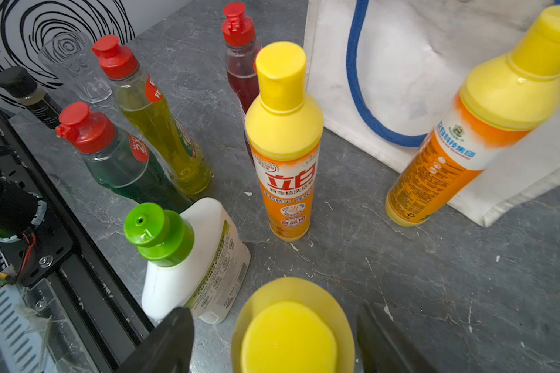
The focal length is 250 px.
> To separate the red squat bottle at (243, 46) from the yellow squat bottle at (507, 97) by inserting the gripper between them, on which side of the red squat bottle at (243, 46) does it enter in the image, right or left?
right
> Which side of the red squat bottle at (243, 46), left or right as the camera sees it, would you poke so that it slides closer to the yellow squat bottle at (507, 97)?
left
> If the camera may only move in a straight line, which of the red squat bottle at (243, 46) or the yellow squat bottle at (507, 97) is the shorter trip to bump?
the yellow squat bottle
